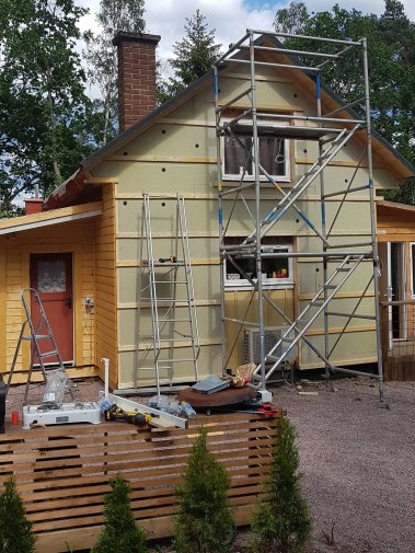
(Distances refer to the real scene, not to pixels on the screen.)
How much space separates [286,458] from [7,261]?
8.08 meters

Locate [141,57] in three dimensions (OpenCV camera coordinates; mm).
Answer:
(-1183, -3933, 11298)

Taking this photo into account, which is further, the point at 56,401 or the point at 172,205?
the point at 172,205

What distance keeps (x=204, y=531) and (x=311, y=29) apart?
110 feet

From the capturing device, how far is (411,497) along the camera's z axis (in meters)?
5.95

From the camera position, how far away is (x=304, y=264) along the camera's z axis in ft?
36.7

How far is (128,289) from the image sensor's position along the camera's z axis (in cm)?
1017

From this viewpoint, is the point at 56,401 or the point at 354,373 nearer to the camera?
the point at 56,401

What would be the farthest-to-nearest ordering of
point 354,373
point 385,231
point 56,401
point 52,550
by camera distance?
point 385,231 → point 354,373 → point 56,401 → point 52,550

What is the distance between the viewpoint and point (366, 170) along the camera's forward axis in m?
11.6

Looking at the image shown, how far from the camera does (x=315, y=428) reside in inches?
326

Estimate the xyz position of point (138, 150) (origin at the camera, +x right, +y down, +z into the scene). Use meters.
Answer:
(-1.10, -2.01, 10.14)

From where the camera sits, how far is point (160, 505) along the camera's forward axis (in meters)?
4.87

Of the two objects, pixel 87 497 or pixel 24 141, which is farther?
pixel 24 141

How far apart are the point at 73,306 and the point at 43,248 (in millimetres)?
1169

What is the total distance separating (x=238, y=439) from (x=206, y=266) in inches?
224

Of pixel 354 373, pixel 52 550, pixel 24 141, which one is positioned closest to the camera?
pixel 52 550

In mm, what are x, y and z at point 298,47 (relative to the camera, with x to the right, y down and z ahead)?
(4883, -12314, 33459)

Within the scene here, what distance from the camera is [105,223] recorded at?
1070 centimetres

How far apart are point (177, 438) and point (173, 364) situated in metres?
5.54

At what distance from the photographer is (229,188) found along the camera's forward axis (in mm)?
10749

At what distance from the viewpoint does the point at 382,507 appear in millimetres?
5722

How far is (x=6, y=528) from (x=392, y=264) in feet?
39.2
